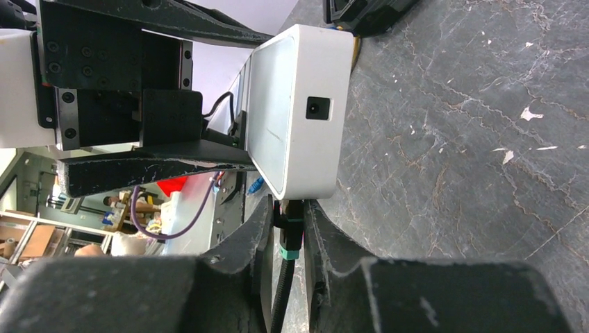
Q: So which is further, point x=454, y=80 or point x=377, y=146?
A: point x=377, y=146
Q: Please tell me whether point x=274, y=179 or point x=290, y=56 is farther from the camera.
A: point x=274, y=179
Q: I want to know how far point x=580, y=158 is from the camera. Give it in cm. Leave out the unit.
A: 13.8
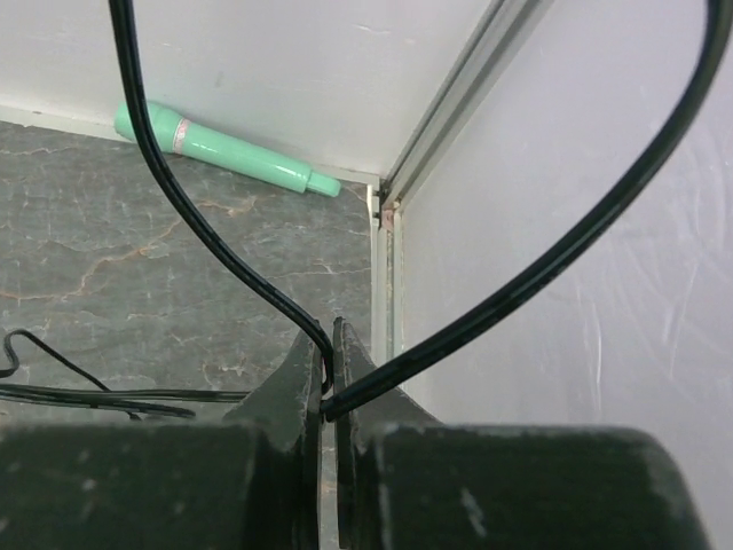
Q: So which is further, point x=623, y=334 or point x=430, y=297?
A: point x=430, y=297
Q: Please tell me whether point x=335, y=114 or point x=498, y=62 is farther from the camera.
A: point x=335, y=114
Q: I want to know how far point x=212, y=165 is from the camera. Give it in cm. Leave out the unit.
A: 51.9
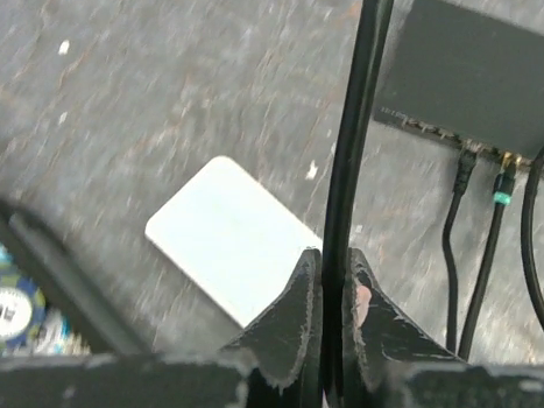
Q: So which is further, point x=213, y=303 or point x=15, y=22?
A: point x=15, y=22
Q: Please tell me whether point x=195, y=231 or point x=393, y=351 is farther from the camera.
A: point x=195, y=231
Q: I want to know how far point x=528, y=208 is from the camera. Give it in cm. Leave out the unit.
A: 31.0
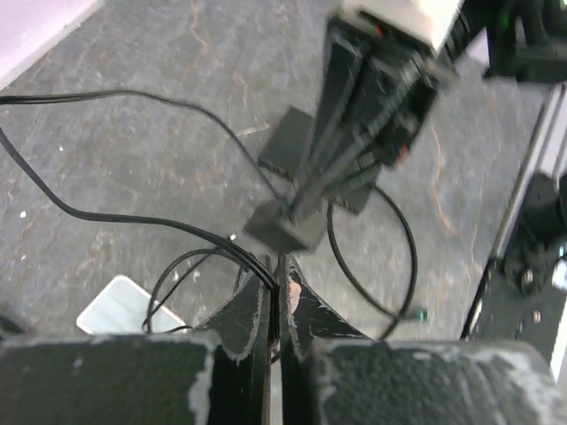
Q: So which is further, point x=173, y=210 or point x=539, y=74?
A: point x=173, y=210
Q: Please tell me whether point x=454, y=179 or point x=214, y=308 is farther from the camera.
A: point x=454, y=179
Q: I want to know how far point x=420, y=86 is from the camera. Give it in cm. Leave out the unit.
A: 21.6
